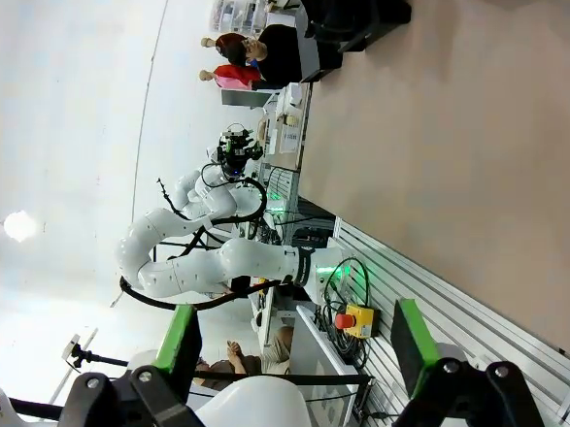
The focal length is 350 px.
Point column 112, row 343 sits 319 cm from the camera.
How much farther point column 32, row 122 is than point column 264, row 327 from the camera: 163 cm.
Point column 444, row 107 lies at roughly 44 cm from the camera.
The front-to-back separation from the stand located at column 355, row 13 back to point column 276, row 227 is 174 cm.
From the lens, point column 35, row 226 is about 418 cm away.
